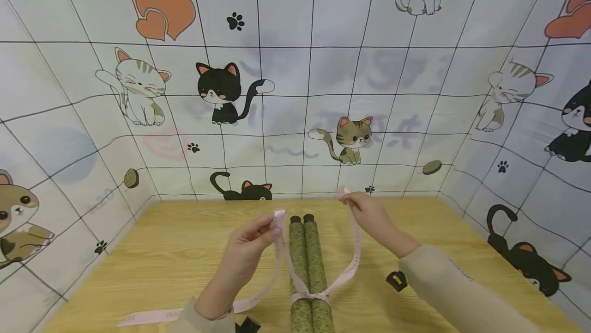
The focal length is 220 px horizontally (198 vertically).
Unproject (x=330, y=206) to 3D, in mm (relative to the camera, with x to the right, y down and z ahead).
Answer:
(126, 143, 721)

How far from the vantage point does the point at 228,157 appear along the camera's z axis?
2.155 ft

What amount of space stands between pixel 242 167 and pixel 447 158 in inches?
25.34

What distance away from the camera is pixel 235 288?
0.999 feet

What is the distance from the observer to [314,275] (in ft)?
1.51

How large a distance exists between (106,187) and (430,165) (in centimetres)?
90.7

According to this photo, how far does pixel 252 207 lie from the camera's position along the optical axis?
28.71 inches

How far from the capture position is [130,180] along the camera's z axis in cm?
61.2

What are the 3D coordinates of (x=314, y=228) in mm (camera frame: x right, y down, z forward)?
(59, 182, 589)

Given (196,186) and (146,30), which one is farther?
(196,186)

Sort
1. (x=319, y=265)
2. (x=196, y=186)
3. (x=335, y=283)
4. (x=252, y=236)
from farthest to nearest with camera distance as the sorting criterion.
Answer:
(x=196, y=186) → (x=319, y=265) → (x=335, y=283) → (x=252, y=236)

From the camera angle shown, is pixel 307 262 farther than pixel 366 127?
No

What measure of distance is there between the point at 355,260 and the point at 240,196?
0.43m

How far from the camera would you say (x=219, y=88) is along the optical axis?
1.792 feet

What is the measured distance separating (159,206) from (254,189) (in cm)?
29.9

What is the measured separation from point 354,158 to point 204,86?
474 millimetres

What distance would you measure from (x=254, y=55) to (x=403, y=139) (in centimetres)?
49.2

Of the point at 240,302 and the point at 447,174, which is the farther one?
the point at 447,174

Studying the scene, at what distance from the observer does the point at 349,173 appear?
0.72 metres

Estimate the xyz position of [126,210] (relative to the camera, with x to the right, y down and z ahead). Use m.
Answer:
(-0.451, 0.131, 0.597)

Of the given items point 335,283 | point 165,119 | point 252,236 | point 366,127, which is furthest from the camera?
point 366,127

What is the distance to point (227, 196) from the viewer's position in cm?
74.1

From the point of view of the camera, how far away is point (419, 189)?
751 mm
